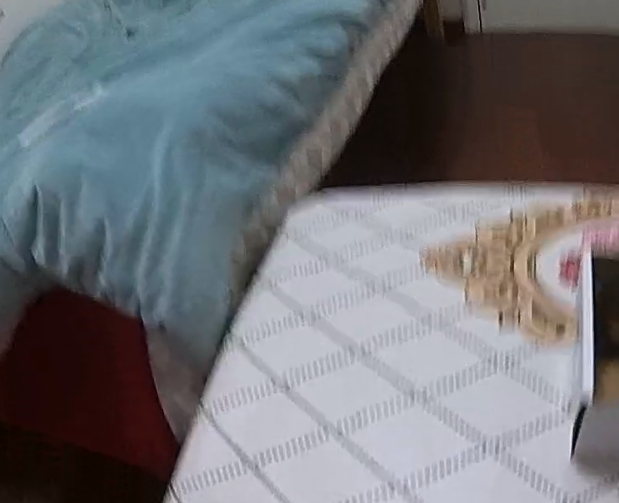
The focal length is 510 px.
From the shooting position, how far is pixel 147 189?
0.427 m

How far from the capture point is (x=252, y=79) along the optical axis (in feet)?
1.853

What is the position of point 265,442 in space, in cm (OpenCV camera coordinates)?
(-3.4, 13.1, 34.0)

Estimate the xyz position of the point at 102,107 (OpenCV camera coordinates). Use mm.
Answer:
(-215, -155, 486)

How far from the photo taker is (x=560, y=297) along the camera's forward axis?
1.182 ft

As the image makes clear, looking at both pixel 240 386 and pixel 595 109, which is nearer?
pixel 240 386

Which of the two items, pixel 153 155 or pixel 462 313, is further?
pixel 153 155

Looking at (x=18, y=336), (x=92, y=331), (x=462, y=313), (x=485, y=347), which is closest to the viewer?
(x=485, y=347)

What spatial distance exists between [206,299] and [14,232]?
0.664 ft

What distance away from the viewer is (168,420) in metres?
0.508

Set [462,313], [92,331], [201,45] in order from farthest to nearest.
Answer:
[201,45] → [92,331] → [462,313]

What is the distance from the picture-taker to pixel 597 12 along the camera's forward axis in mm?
1949

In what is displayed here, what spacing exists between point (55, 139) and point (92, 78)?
623mm

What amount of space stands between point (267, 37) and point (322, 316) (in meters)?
0.459

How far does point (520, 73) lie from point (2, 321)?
6.006 ft

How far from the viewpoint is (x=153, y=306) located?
40.9 centimetres

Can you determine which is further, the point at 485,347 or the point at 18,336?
the point at 18,336

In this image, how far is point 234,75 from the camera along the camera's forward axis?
553 millimetres

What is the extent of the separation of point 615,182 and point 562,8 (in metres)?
1.365

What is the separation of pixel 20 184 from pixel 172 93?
17.1 cm

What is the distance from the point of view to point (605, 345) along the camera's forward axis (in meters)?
0.307

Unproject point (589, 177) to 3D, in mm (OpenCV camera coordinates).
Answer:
(696, -219, 1166)

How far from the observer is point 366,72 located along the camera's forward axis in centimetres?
88.5
